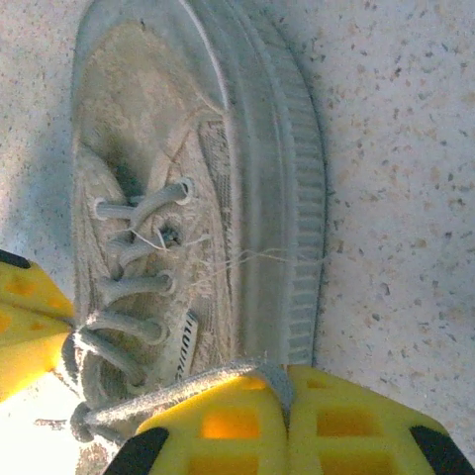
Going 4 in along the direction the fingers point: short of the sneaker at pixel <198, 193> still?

No

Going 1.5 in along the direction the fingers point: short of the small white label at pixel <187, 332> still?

No

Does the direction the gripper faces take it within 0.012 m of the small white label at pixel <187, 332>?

No

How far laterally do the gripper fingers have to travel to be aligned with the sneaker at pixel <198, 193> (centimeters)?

2.7 cm to the left

